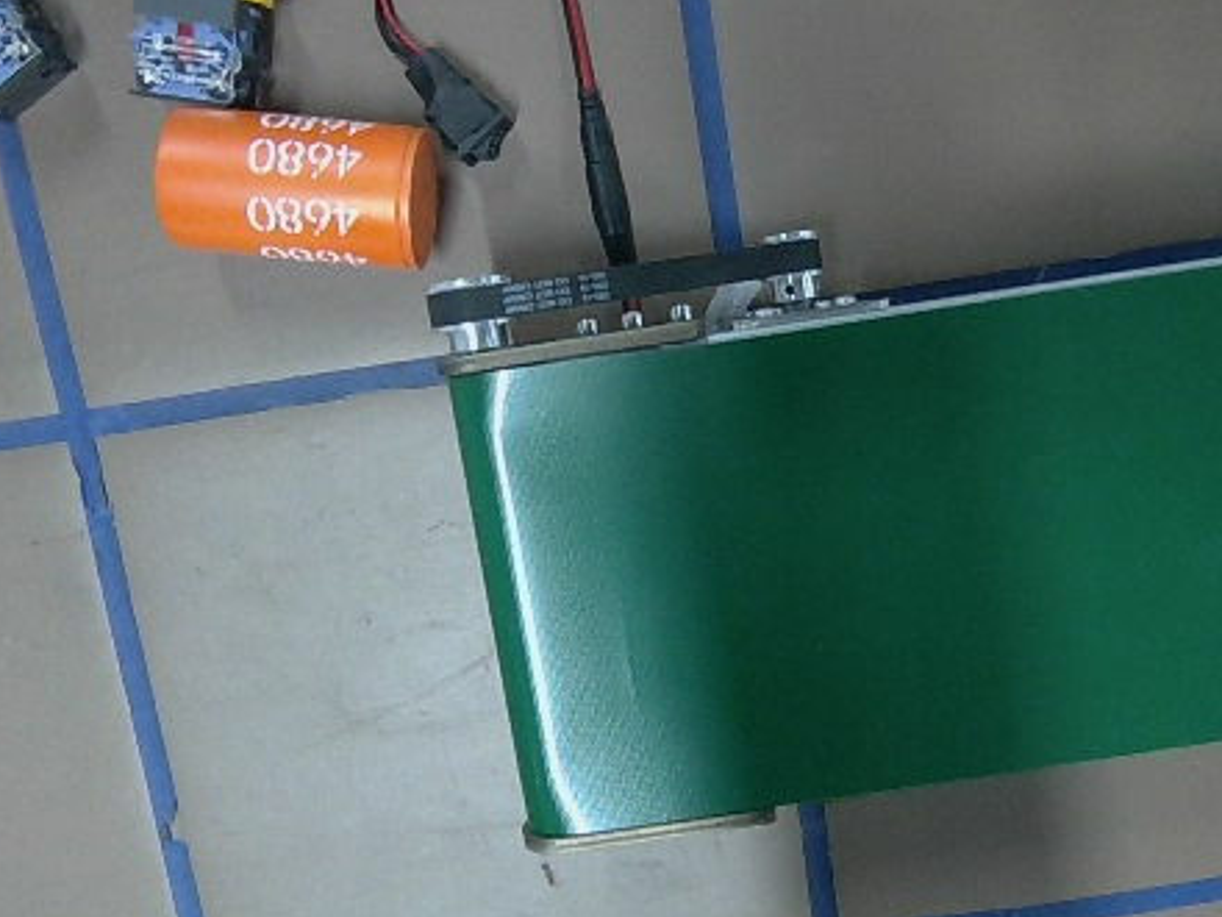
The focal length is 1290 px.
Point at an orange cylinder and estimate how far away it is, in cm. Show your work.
Position in the image: (251, 182)
Edges: (157, 173), (436, 201)
Size in the image = √((436 - 157)² + (201 - 173)²) = 280 px
Real size ≈ 8.6 cm
Distance = focal length × real size / size in the image = 1290 × 8.6 / 280 = 39.6 cm
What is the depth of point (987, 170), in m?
0.442
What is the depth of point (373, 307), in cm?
45.2
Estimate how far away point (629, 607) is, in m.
0.397
